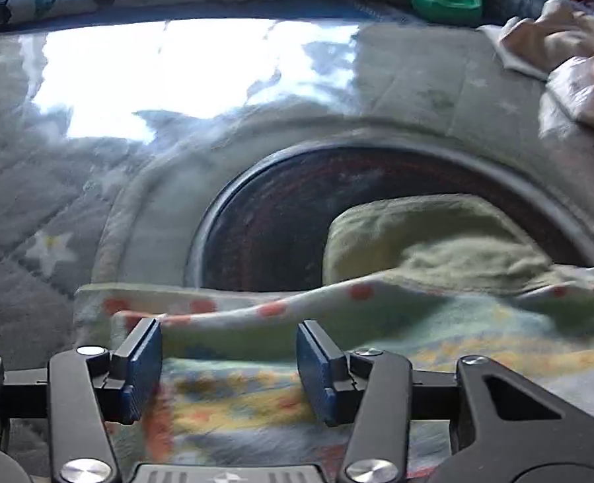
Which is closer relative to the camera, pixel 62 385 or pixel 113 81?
pixel 62 385

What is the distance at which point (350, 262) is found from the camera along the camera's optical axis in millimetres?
219

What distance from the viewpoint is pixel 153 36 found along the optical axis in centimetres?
39.7

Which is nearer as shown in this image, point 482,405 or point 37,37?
point 482,405

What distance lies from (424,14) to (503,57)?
1.237m

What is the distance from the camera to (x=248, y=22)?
447 millimetres

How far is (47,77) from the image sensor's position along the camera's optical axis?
321 mm

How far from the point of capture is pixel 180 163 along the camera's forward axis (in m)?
0.268

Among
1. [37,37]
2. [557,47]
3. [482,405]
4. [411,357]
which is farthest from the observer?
[557,47]

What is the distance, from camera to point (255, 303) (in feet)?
0.651

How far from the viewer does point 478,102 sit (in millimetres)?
397

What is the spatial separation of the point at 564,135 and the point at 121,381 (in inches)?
16.45

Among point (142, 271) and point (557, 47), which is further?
point (557, 47)

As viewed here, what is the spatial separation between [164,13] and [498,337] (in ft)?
4.697

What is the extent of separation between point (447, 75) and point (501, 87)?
0.061 meters

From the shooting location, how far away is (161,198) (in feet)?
0.799

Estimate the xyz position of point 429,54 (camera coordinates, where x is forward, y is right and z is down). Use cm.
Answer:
(46.2, 13.9, -18.5)

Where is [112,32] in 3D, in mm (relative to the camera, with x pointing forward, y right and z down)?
(394, -164, -190)

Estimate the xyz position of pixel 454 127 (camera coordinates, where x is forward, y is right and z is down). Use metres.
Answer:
(0.352, 0.121, -0.084)

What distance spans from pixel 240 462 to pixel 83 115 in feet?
0.802

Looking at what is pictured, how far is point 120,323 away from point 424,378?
11.1cm

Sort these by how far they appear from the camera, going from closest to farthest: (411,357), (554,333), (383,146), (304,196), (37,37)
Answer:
1. (411,357)
2. (554,333)
3. (304,196)
4. (383,146)
5. (37,37)

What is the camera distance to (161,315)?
17.3 cm
